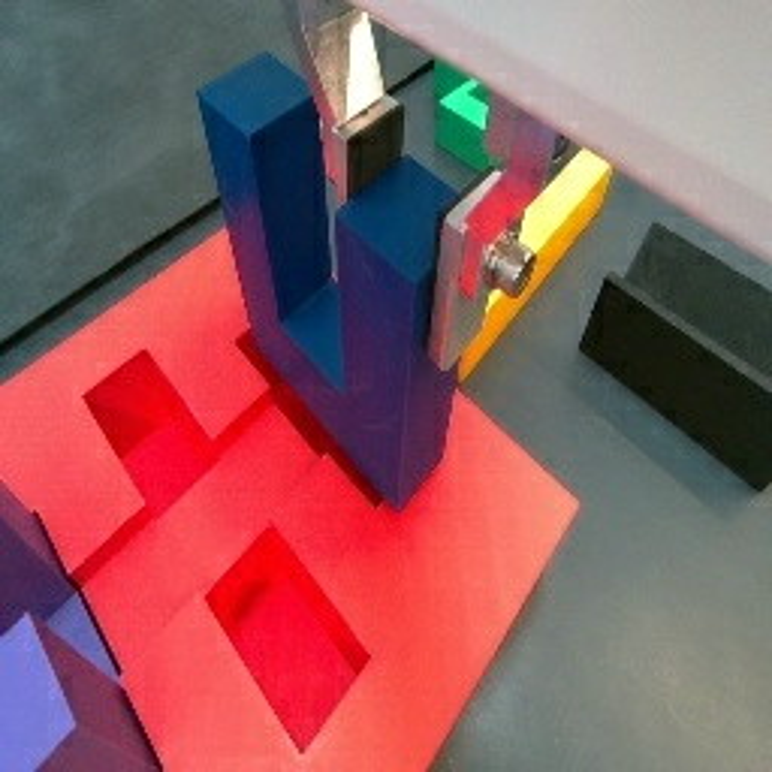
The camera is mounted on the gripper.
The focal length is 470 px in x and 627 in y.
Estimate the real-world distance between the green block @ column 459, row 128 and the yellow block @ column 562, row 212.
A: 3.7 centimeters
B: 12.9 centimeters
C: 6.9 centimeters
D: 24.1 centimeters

B

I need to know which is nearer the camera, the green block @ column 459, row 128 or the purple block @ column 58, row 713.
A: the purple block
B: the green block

A

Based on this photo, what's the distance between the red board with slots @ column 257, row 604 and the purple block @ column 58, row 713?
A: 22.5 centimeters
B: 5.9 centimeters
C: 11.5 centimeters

C

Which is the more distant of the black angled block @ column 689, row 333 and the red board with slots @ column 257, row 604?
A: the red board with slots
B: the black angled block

B

